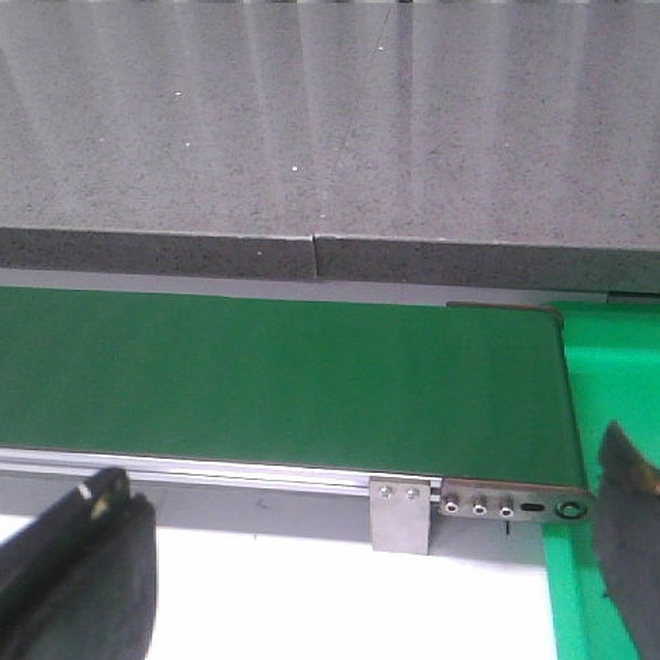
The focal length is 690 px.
- the metal rail sideways distance from gripper: Left: 97 mm.
- the small bracket z-depth: 394 mm.
- depth reading for the metal rail: 391 mm.
- side shift to align with the small bracket: Right: 21 mm.
